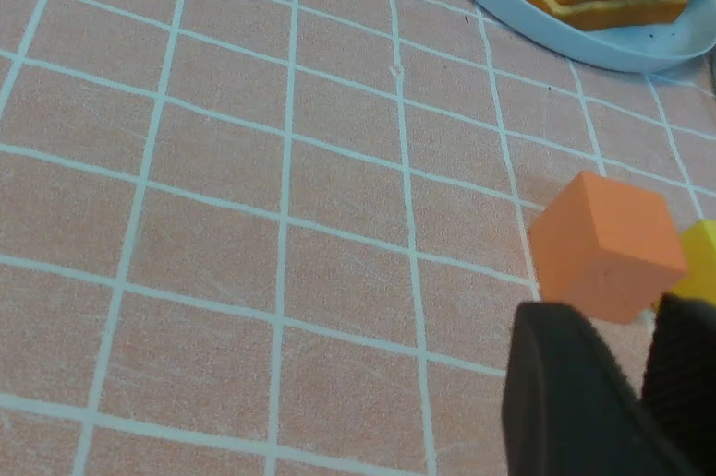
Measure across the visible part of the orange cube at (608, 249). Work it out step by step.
True size ≈ 5.8 cm
Edges: (531, 226), (685, 273)
Size in pixels = √((685 − 531)² + (273 − 226)²) = 161 px
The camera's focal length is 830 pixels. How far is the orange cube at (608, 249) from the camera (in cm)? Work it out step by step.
Depth = focal length × true size / size in pixels = 830 × 5.8 / 161 = 29.9 cm
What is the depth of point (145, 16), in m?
0.33
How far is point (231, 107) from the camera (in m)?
0.32
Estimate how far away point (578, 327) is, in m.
0.10
